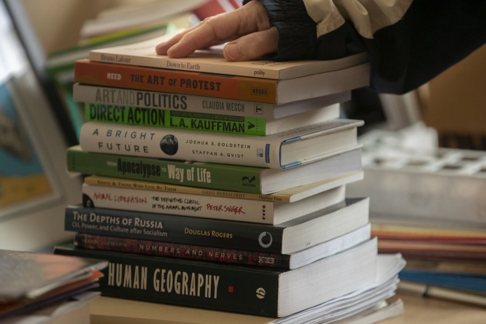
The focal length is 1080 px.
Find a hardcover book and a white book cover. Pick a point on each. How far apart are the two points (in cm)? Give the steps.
Hardcover book: at (235, 279), depth ≈ 98.2 cm
White book cover: at (222, 143), depth ≈ 98.4 cm
Gap in the image plane ≈ 12.5 cm
Depth gap = 98.4 - 98.2 = 0.2 cm
Total distance = √(gap in the image plane² + depth gap²) = √(12.5² + 0.2²) = 12.5 cm
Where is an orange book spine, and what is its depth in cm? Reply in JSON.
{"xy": [175, 81], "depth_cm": 99.0}
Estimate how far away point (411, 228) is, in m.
1.185
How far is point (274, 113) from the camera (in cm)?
96.4
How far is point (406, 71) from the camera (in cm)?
105.4
